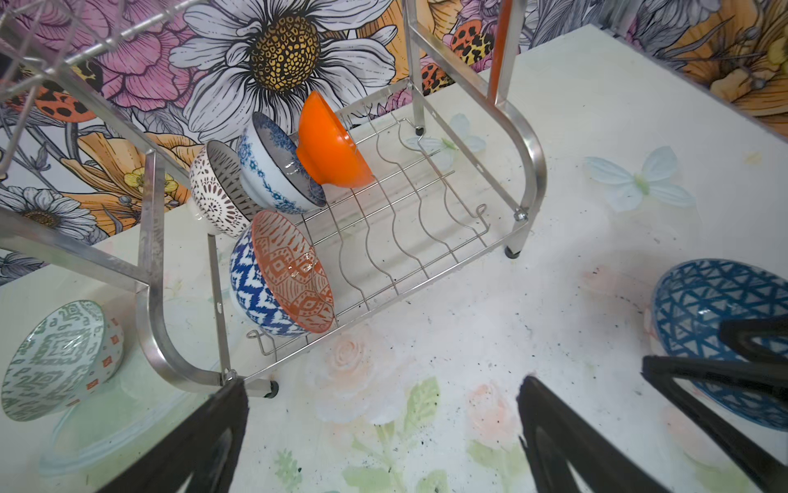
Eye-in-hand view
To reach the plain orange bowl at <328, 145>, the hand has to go left.
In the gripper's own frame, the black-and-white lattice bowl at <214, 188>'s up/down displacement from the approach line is 1.0 centimeters up.
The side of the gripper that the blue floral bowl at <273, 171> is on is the left.
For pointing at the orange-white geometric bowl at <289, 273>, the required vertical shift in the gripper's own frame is down.
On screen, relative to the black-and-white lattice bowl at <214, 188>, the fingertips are lower.
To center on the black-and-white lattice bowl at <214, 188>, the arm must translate left.
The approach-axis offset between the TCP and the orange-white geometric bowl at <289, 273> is 19.3 centimeters.
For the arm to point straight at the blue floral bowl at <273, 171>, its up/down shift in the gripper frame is 2.3 centimeters up.
